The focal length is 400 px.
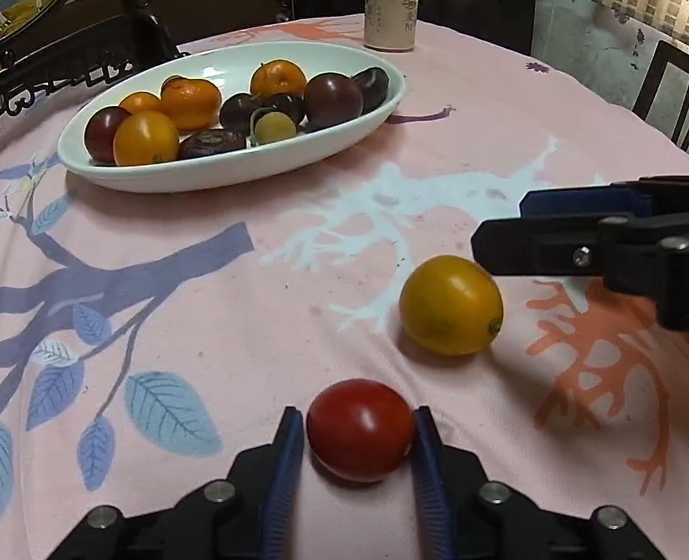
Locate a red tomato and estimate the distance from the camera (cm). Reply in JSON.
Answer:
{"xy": [360, 430], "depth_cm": 10.1}

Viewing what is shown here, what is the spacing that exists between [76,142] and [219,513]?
10.75 inches

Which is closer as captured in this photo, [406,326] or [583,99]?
[406,326]

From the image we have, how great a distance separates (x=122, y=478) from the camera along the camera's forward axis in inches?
4.22

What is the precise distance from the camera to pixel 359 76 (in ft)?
0.860

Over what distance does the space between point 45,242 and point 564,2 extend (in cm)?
175.5

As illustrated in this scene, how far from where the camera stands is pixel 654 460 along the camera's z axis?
10.5 centimetres

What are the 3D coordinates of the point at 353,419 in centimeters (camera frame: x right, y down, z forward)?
(0.2, 3.7, 10.2)

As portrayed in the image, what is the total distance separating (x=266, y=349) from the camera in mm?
146

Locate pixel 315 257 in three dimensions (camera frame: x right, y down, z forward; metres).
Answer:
(-0.013, -0.010, 0.179)

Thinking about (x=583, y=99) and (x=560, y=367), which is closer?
(x=560, y=367)

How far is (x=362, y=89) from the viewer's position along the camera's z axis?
0.254m

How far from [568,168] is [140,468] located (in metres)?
0.304

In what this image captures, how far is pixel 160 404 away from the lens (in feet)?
0.420

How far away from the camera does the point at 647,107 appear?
25.07 inches

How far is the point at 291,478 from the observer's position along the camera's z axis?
0.098m

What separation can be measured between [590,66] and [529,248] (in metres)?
1.633

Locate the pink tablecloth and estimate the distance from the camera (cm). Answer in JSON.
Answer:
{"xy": [291, 268], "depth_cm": 17.4}

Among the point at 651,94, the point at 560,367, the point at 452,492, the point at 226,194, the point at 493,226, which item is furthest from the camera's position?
the point at 651,94
